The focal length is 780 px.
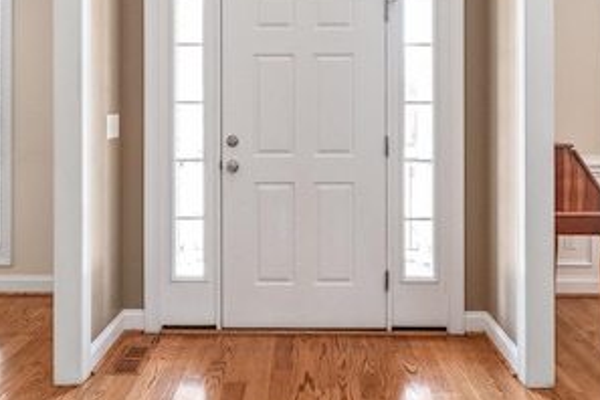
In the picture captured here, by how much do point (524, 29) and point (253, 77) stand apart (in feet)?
4.77

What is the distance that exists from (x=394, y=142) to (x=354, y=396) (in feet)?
4.59

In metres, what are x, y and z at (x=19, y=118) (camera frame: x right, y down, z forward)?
(-1.83, -0.54, 5.02)

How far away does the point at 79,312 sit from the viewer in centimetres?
345

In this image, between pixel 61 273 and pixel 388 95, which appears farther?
pixel 388 95

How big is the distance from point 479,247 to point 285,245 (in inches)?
40.5

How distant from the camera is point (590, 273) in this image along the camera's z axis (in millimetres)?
5012

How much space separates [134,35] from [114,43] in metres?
0.16

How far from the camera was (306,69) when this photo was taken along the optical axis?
408cm

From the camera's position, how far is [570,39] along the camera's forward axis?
16.0ft

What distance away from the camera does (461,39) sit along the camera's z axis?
4.00m

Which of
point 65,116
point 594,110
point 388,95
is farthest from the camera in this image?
point 594,110

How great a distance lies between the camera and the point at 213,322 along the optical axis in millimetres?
4226

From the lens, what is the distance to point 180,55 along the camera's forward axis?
410cm

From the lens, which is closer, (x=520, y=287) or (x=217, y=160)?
(x=520, y=287)

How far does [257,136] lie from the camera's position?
4117 millimetres

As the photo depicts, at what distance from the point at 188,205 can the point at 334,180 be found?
0.79 metres

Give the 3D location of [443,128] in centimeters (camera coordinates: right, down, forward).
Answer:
(76, -38, 408)

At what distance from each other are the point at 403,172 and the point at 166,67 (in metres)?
1.37

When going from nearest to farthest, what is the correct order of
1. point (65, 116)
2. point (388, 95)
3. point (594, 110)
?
point (65, 116) < point (388, 95) < point (594, 110)

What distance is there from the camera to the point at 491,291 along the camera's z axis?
4094 mm

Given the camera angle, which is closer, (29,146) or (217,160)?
(217,160)

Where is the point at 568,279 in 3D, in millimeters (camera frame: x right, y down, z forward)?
(1709, 497, 5017)
